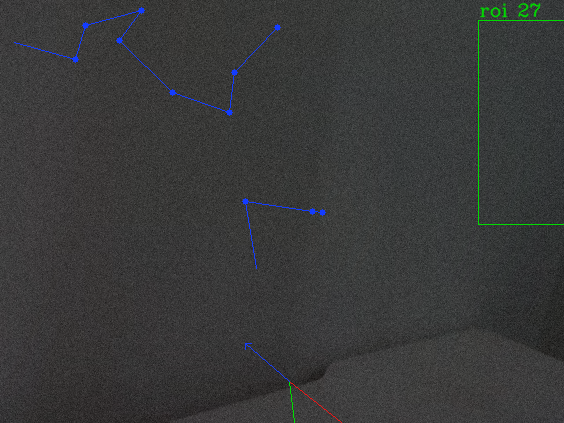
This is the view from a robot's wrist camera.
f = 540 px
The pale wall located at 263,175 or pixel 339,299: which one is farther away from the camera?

Pixel 339,299 is deeper.

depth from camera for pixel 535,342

Looks like 40.2 inches.

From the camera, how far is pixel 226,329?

It's roughly 20.0 inches from the lens.

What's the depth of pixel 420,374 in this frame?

Somewhere near 24.8 inches.

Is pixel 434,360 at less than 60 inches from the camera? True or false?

True.

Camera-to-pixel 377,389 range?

The camera is 22.3 inches from pixel 377,389.

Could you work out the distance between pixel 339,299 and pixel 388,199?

About 5.1 inches, straight-line.

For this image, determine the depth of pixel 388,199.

Roughly 24.6 inches from the viewpoint.

